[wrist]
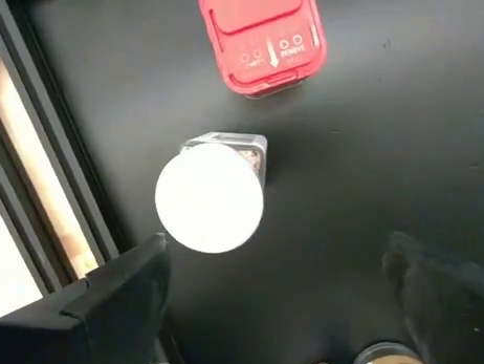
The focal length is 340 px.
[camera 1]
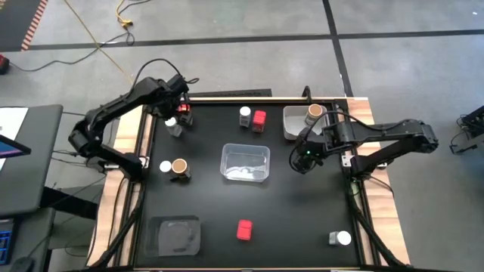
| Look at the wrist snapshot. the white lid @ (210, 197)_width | 45 millimeters |
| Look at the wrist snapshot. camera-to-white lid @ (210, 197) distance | 142 millimeters |
